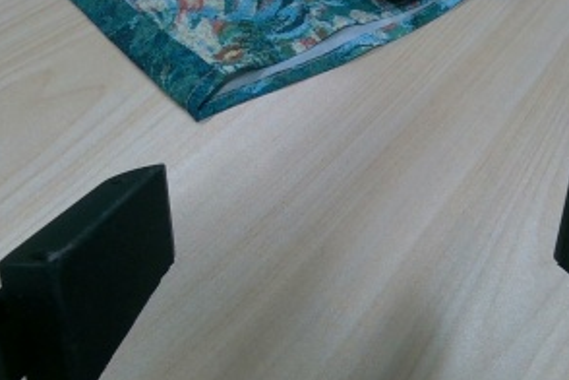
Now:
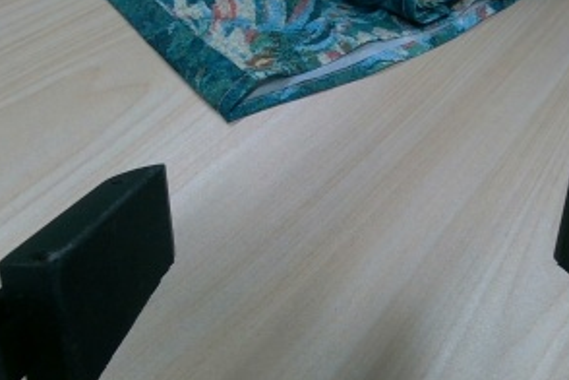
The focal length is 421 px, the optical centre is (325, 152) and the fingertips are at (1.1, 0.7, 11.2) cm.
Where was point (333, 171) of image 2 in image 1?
[306, 171]
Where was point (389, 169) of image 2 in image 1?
[365, 167]
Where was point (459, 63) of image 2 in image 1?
[441, 47]
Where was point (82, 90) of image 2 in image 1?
[35, 95]
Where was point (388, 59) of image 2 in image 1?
[366, 43]
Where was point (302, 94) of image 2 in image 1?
[276, 86]
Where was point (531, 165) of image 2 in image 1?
[517, 159]
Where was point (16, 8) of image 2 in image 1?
out of view
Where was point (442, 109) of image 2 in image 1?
[423, 98]
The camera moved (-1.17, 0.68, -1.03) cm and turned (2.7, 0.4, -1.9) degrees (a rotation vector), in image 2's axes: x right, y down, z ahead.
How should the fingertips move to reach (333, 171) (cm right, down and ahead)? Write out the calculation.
Same point in image 1: (306, 171)
Lens distortion: small
Without the rotation = (306, 171) rotated by (-2.7, -0.4, 1.9) degrees = (302, 190)
Parallax in x = 302 - 333 = -31 px
Pixels from centre = 302 - 325 = -23 px
Depth = (focal length × move right - pixels from centre × move ahead) / parallax = (421 × (-1.17) - (-23) × (-1.03)) / (-31) = (-492.57 - 23.69) / (-31) = -516.26 / (-31) = 16.7 cm
Right of the camera = (x - centre x) × depth / focal length = (333 - 325) × 16.7 / 421 = 0.3 cm
Down from the camera = (y - centre y) × depth / focal length = (171 - 152) × 16.7 / 421 = 0.8 cm
From the fingertips = (right, down, depth) - fingertips = (0.3, 0.8, 16.7) - (1.1, 0.7, 11.2) = (-0.8, 0.1, 5.5) cm
Between the fingers? no
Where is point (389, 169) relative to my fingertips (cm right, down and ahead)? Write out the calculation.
Same point in image 1: (365, 167)
Lens distortion: small
Without the rotation = (365, 167) rotated by (-2.7, -0.4, 1.9) degrees = (361, 188)
Parallax in x = 361 - 389 = -28 px
Pixels from centre = 361 - 325 = 36 px
Depth = (focal length × move right - pixels from centre × move ahead) / parallax = (421 × (-1.17) - 36 × (-1.03)) / (-28) = (-492.57 - (-37.08)) / (-28) = -455.49 / (-28) = 16.3 cm
Right of the camera = (x - centre x) × depth / focal length = (389 - 325) × 16.3 / 421 = 2.5 cm
Down from the camera = (y - centre y) × depth / focal length = (169 - 152) × 16.3 / 421 = 0.7 cm
From the fingertips = (right, down, depth) - fingertips = (2.5, 0.7, 16.3) - (1.1, 0.7, 11.2) = (1.4, 0.0, 5.1) cm
Between the fingers? no
